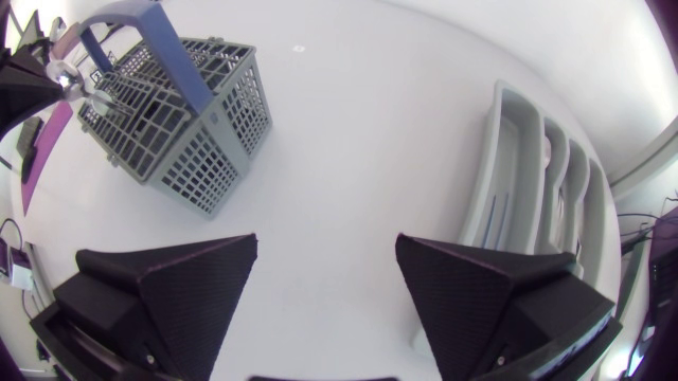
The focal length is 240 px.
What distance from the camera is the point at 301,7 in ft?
1.384

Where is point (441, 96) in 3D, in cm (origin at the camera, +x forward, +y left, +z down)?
(31.6, -16.6, -12.1)

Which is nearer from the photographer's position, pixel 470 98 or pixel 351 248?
pixel 351 248

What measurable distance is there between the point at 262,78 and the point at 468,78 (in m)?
0.339

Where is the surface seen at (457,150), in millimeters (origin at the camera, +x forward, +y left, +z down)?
(278, -164, -35)

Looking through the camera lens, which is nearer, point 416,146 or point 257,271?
point 257,271

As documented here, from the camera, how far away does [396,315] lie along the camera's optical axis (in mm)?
203

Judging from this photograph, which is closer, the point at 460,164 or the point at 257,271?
the point at 257,271

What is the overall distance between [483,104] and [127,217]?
1.809 feet

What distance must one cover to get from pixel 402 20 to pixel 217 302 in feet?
1.752

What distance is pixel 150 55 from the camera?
0.651 feet

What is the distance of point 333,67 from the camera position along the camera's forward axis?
1.102ft

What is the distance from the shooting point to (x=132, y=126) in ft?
0.503

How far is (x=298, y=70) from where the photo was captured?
1.091 feet

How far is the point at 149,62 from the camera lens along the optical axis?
0.192 meters

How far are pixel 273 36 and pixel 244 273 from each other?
0.416 meters

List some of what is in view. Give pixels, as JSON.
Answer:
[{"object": "utensil", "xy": [65, 77]}]

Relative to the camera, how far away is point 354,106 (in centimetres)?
30.4
